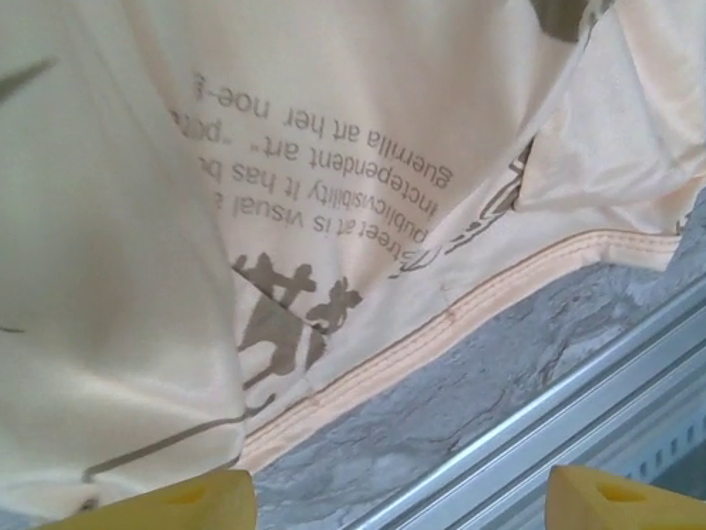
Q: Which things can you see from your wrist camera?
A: A cream printed cloth, a grey marbled surface, a metal rail and two yellow gripper fingers.
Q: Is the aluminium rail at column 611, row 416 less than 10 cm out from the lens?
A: no
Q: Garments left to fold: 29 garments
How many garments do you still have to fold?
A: 29 garments
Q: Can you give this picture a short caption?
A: Cream printed fabric on a grey marbled surface
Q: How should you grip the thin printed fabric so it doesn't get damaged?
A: Gently pinch it by the hem
